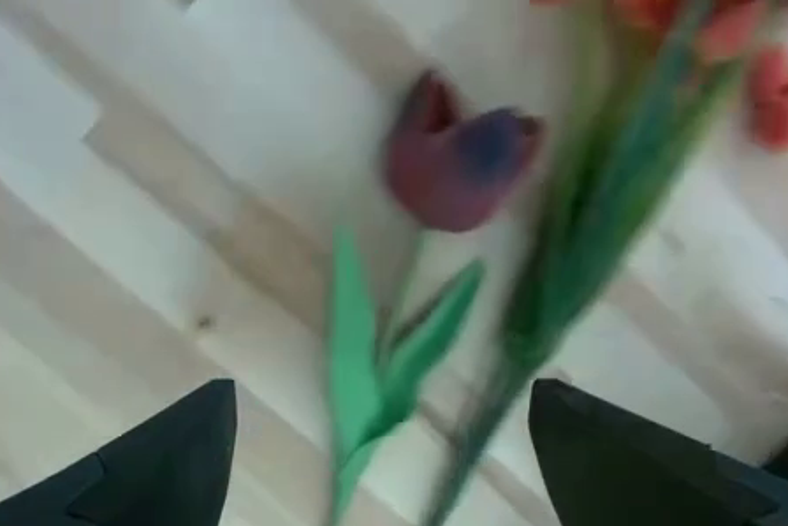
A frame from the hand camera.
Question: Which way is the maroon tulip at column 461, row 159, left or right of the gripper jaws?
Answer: right

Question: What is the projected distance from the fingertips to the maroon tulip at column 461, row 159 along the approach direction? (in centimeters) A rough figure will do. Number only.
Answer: 8

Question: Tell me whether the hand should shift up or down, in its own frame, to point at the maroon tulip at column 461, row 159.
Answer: up

